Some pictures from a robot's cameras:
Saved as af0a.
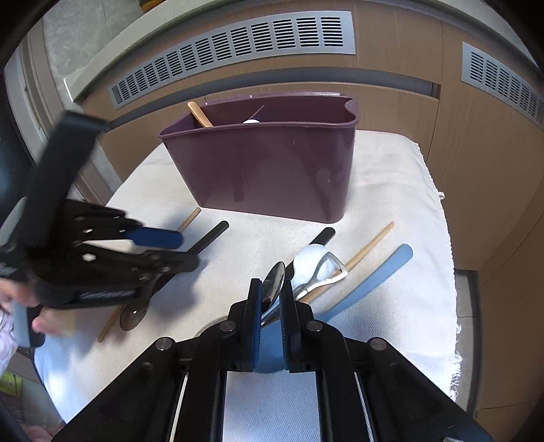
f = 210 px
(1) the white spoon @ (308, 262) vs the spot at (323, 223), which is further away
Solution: The spot at (323, 223).
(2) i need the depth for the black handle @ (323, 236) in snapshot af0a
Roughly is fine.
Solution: Around 0.19 m.
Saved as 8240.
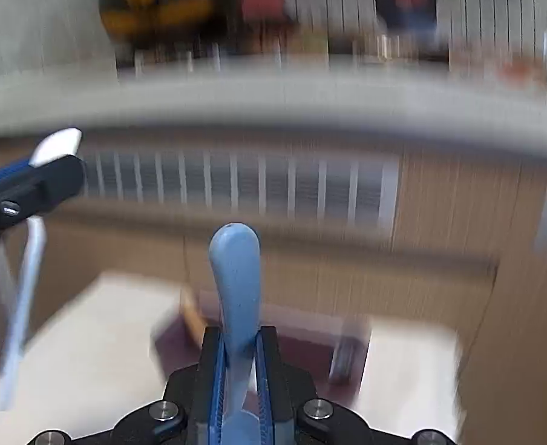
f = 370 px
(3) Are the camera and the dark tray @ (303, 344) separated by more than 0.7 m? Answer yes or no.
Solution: No.
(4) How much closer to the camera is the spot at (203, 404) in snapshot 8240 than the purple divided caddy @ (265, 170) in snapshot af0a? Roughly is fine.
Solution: 0.10 m.
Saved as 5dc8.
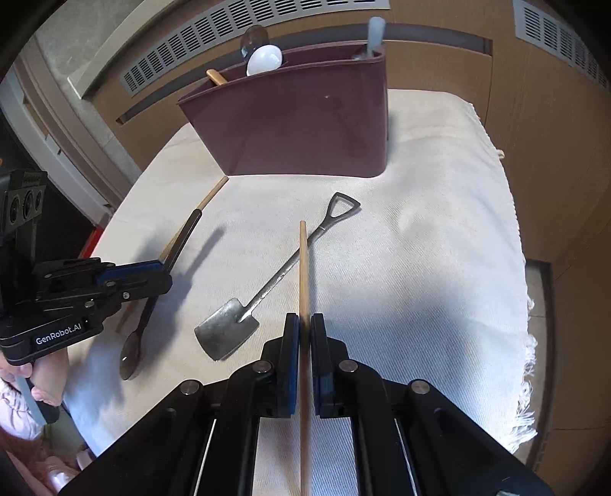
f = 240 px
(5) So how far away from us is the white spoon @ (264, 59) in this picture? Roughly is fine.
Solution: Around 0.15 m.
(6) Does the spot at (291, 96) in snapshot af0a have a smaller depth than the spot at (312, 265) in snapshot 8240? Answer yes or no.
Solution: Yes.
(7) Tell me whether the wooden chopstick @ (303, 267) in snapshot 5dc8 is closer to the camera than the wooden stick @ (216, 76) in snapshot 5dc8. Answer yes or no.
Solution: Yes.
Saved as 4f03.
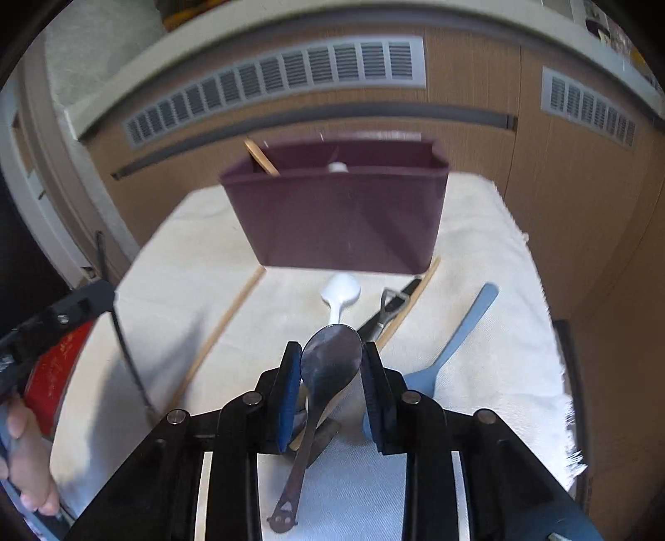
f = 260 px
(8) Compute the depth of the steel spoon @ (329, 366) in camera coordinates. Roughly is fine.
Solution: Around 0.13 m.
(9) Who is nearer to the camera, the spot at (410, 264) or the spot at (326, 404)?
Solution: The spot at (326, 404).
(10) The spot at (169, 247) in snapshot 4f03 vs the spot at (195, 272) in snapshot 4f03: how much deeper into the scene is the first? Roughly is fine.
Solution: Around 0.05 m.
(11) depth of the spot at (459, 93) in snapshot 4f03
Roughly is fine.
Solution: Around 0.26 m.
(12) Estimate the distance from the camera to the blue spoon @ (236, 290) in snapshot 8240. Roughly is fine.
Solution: Around 0.10 m.
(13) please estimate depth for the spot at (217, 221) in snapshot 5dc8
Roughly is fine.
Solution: Around 0.21 m.
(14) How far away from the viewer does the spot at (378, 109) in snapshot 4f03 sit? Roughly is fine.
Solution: Around 0.31 m.
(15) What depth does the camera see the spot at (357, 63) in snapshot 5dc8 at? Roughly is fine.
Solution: Around 0.10 m.
